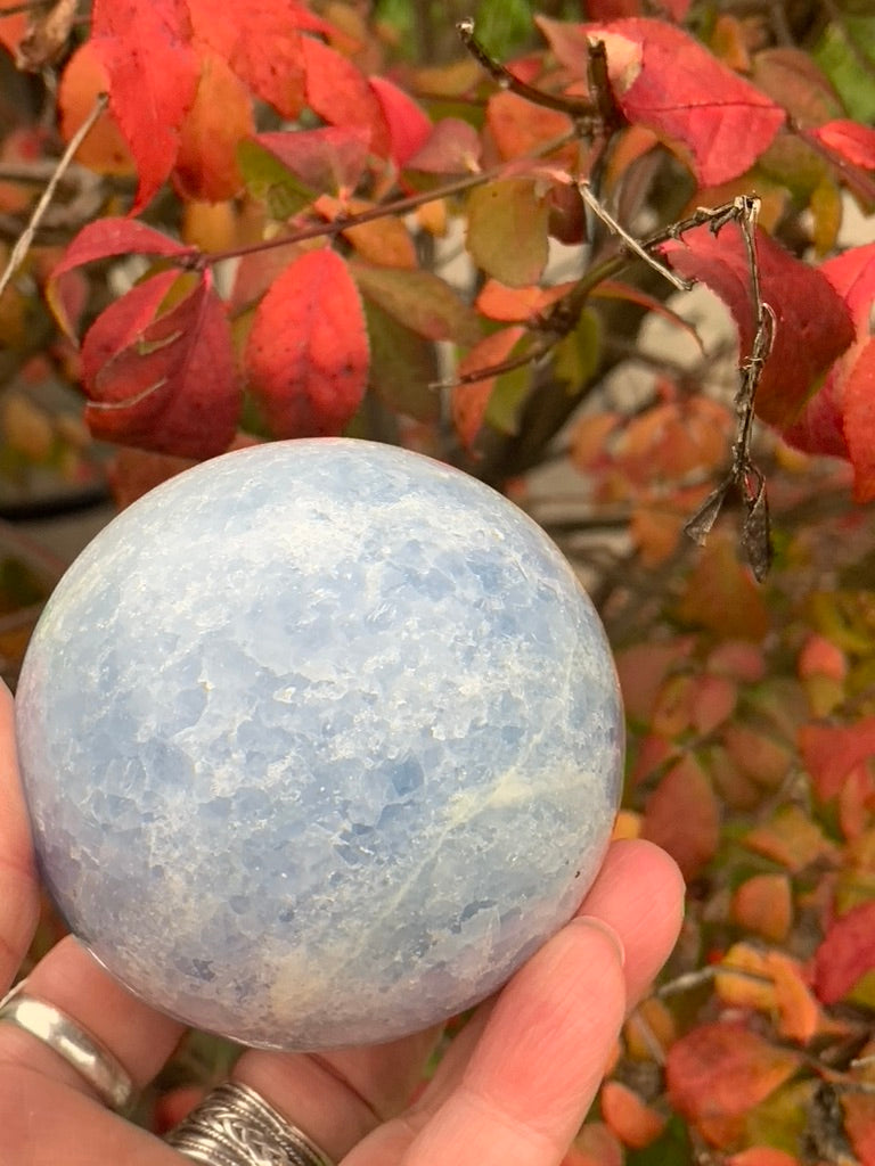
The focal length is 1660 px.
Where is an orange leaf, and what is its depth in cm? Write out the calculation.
Pixel: (309, 347)
Edge pixels: (300, 436), (321, 249)
Size in the image = √((321 - 300)² + (436 - 249)²) = 188 px
Real size ≈ 3.4 cm
Distance = focal length · real size / size in the image = 1660 · 3.4 / 188 = 30.0 cm
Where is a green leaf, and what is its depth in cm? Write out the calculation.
Pixel: (419, 302)
Edge pixels: (349, 265), (481, 334)
Size in the image = √((481 - 349)² + (334 - 265)²) = 149 px
Real size ≈ 2.9 cm
Distance = focal length · real size / size in the image = 1660 · 2.9 / 149 = 32.3 cm
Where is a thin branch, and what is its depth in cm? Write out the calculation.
Pixel: (376, 211)
Edge pixels: (184, 263), (575, 138)
Size in the image = √((575 - 184)² + (263 - 138)²) = 410 px
Real size ≈ 7.5 cm
Distance = focal length · real size / size in the image = 1660 · 7.5 / 410 = 30.4 cm
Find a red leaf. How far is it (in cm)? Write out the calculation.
Pixel: (676, 92)
Edge pixels: (540, 17), (767, 148)
Size in the image = √((767 - 540)² + (148 - 17)²) = 262 px
Real size ≈ 4.4 cm
Distance = focal length · real size / size in the image = 1660 · 4.4 / 262 = 27.9 cm
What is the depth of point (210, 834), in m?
0.26
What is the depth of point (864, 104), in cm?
37.1
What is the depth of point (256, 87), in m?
0.29
